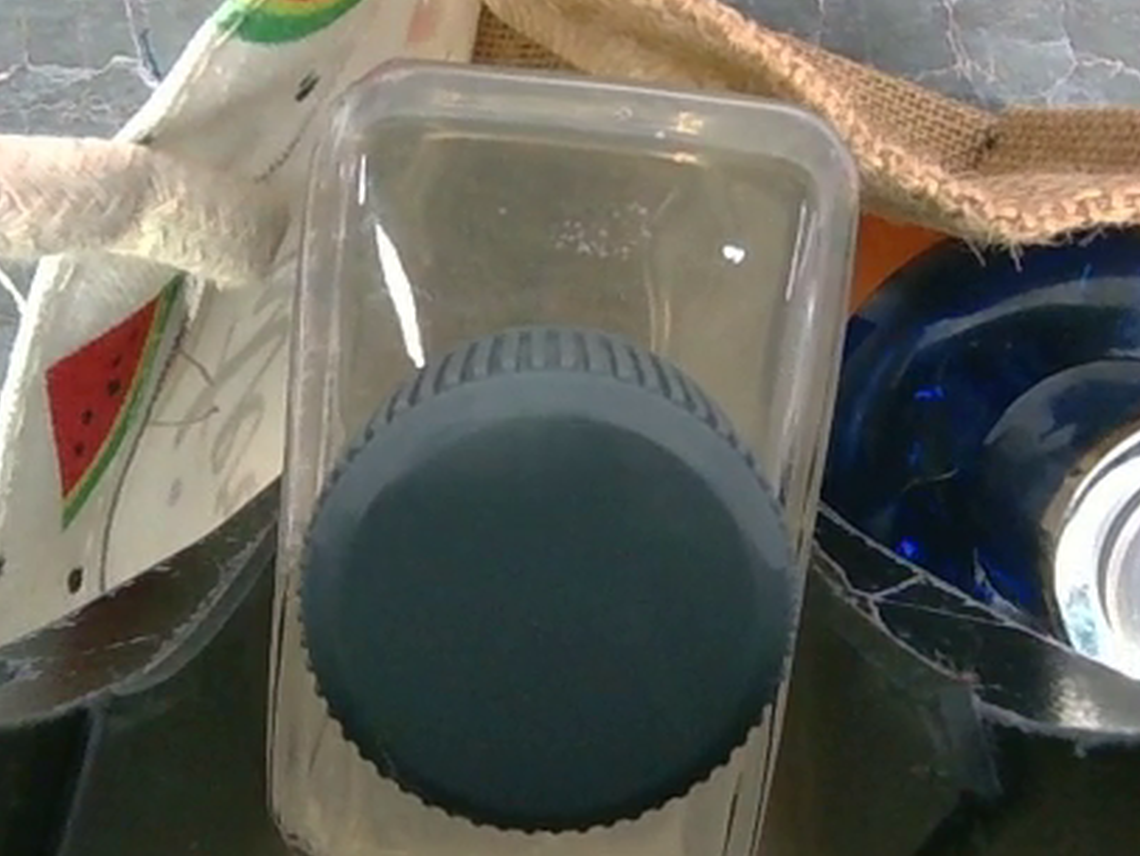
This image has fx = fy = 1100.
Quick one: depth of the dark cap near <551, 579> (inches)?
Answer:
3.4 in
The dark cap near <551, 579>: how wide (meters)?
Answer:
0.040 m
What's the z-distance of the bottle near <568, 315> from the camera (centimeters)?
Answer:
10.7 cm
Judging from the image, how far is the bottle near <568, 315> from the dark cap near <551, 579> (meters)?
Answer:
0.030 m
